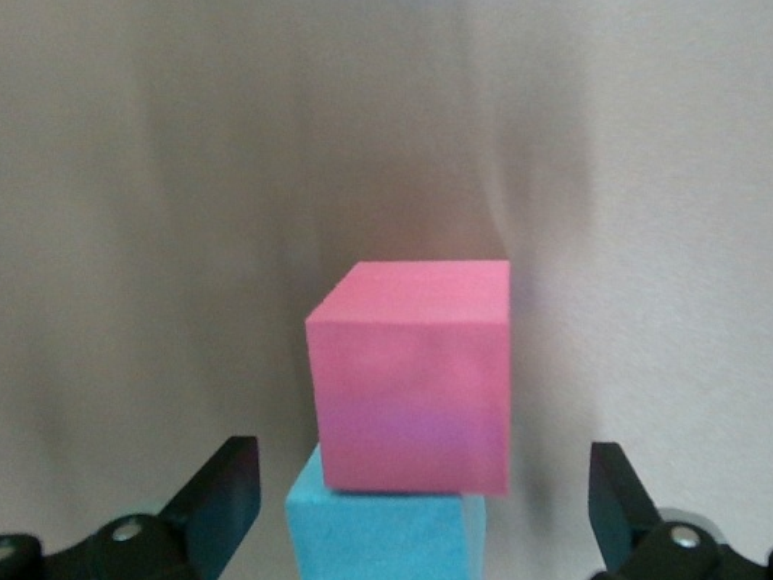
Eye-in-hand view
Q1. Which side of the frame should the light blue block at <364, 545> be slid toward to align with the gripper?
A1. right

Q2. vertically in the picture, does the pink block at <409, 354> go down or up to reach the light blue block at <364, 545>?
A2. down

